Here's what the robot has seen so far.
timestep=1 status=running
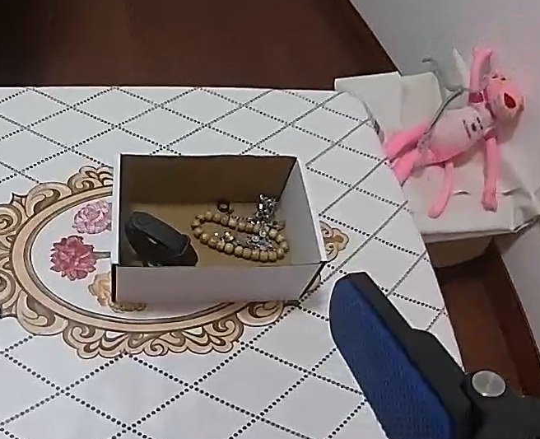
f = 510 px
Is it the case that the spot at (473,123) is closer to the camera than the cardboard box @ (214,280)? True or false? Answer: false
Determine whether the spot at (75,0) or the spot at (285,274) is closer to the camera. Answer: Between the spot at (75,0) and the spot at (285,274), the one more in the foreground is the spot at (285,274).
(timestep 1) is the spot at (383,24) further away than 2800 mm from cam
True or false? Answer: false
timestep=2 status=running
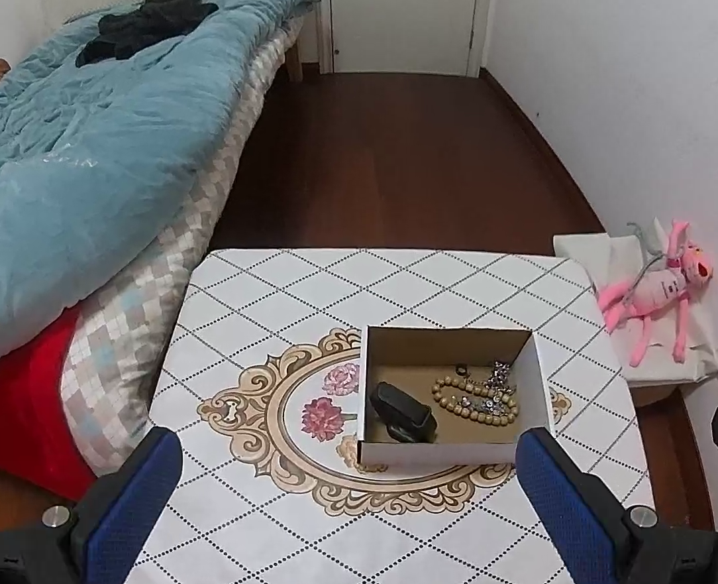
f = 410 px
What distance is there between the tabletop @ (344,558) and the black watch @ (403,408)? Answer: distance from the tabletop @ (344,558) to the black watch @ (403,408) is roughly 153 mm
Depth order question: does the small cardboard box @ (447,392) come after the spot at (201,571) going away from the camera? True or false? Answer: true
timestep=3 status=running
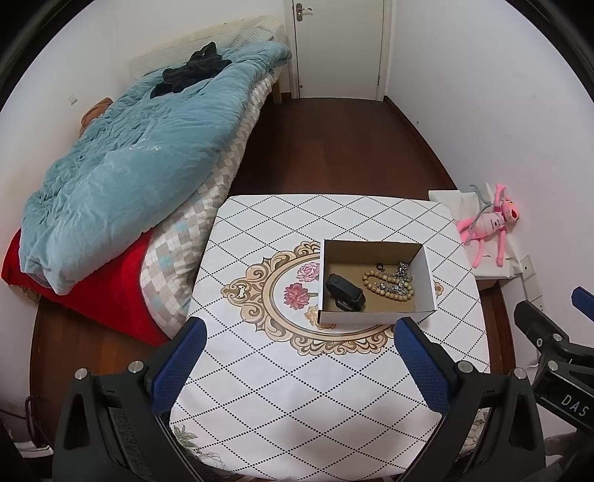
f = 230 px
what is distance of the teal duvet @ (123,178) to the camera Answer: Measured from the camera, the teal duvet @ (123,178) is 359 mm away.
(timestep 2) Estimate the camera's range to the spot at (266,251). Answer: The spot at (266,251) is at a depth of 561 mm.
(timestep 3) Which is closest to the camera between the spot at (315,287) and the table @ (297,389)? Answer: Of the table @ (297,389) and the spot at (315,287), the one nearer the lens is the table @ (297,389).
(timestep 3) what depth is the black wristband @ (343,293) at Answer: The camera is separated from the black wristband @ (343,293) by 337 mm.
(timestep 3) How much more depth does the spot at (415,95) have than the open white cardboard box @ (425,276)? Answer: The depth of the spot at (415,95) minus the depth of the open white cardboard box @ (425,276) comes out to 941 mm.
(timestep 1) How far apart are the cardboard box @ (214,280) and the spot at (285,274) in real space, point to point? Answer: Measured in 3D, the distance from the cardboard box @ (214,280) to the spot at (285,274) is 61 mm.
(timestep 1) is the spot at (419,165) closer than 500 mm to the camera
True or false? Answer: false
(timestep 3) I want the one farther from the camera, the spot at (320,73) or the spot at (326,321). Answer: Seen from the camera, of the spot at (320,73) and the spot at (326,321) the further one is the spot at (320,73).
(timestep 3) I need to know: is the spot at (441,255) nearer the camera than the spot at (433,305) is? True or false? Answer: false
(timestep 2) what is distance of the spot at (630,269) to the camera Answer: In camera coordinates, the spot at (630,269) has a depth of 867 mm.
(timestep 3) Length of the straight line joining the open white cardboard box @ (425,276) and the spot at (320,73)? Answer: distance from the open white cardboard box @ (425,276) to the spot at (320,73) is roughly 2194 mm
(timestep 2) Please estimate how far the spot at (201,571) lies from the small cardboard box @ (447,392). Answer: A string stretched from the spot at (201,571) to the small cardboard box @ (447,392) would measure 318 mm.
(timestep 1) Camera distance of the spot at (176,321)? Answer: In camera coordinates, the spot at (176,321) has a depth of 446 mm.
